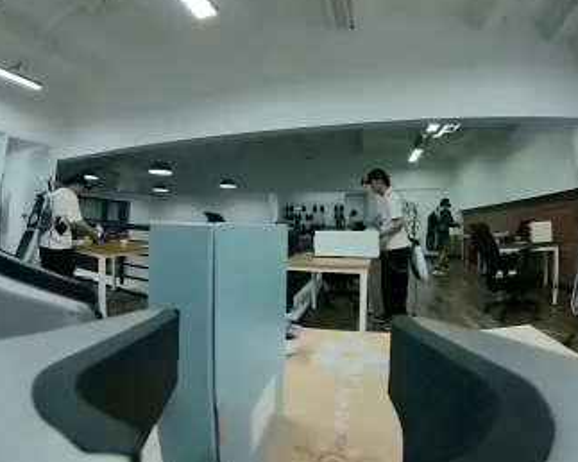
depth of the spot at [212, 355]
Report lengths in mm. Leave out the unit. 198
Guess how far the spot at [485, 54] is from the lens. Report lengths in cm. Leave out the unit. 214.3
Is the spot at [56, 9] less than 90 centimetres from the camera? No.
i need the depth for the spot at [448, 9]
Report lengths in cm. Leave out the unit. 213.7
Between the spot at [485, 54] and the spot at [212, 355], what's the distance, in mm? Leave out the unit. 3504
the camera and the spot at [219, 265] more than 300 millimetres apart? No.
